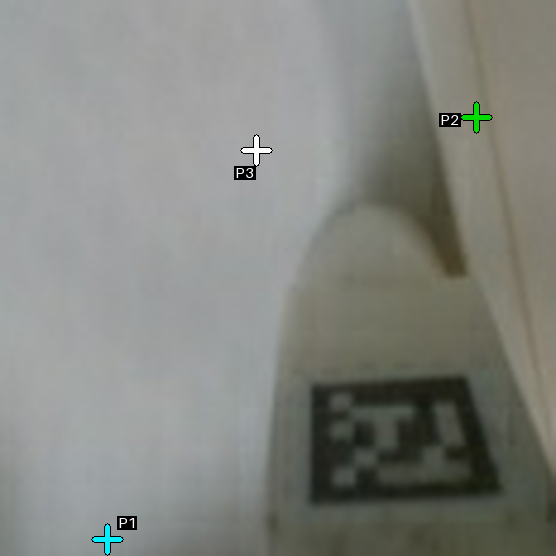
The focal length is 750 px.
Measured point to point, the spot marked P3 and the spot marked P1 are 54mm apart.
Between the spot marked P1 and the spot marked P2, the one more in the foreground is the spot marked P2.
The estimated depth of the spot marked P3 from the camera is 140mm.
